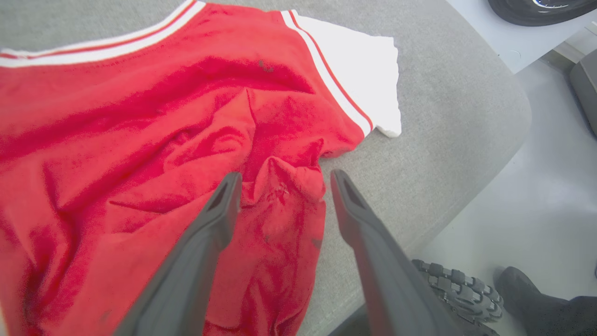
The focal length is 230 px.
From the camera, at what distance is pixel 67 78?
0.158m

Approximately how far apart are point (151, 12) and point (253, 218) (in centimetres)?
20.7

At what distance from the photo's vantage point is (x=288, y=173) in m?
0.150

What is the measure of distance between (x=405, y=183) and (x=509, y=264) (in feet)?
3.452

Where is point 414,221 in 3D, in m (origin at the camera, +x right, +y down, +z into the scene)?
(0.111, 0.057, 0.211)

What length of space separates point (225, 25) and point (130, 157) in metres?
0.139

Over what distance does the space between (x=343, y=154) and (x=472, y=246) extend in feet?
2.986

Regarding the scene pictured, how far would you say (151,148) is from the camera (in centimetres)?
14.4

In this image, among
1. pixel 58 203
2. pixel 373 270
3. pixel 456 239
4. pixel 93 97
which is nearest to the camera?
pixel 373 270

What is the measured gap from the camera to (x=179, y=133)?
0.152 meters

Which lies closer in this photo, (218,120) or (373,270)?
(373,270)

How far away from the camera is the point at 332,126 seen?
0.183 m

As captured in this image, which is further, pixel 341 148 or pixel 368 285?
pixel 341 148

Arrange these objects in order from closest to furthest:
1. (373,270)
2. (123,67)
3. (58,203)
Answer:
(373,270), (58,203), (123,67)

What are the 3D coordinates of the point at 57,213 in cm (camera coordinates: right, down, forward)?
(-13.4, 3.0, 12.1)

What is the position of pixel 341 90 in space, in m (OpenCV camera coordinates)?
(0.043, -0.066, 0.214)

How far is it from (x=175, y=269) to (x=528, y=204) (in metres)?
1.361

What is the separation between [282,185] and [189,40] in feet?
0.488

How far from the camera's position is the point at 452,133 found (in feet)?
0.875

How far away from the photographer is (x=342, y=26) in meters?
0.267

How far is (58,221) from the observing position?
0.390 feet

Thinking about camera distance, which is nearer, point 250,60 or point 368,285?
point 368,285

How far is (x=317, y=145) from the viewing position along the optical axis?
0.565 ft
